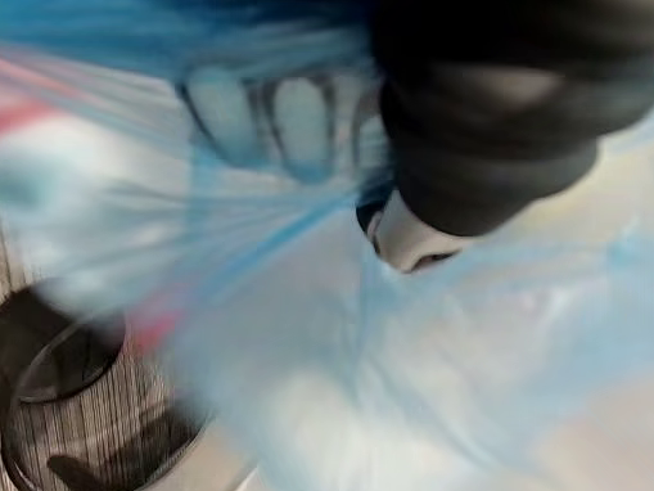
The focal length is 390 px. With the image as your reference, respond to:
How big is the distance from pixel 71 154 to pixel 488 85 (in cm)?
13.7

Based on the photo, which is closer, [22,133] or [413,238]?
[413,238]

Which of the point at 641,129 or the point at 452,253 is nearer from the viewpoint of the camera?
the point at 452,253

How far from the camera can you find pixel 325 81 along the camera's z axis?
10.4 cm

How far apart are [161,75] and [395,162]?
0.08 meters

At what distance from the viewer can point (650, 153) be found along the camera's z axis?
19.9 centimetres

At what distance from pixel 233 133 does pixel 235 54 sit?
0.03m

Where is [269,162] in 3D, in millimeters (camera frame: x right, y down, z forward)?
(-25, -37, 173)

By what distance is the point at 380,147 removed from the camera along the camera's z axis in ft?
0.33

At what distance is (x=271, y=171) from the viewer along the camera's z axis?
0.17 meters

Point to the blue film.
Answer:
(314, 338)

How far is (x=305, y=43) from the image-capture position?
4.03 inches

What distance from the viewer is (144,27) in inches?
4.33

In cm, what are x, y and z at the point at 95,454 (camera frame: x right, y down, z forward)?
(-36.9, 33.4, 65.8)

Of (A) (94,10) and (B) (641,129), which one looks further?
(B) (641,129)

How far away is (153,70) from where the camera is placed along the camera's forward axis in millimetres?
120

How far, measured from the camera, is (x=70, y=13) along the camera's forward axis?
0.362ft

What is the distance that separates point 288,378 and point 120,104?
135 millimetres
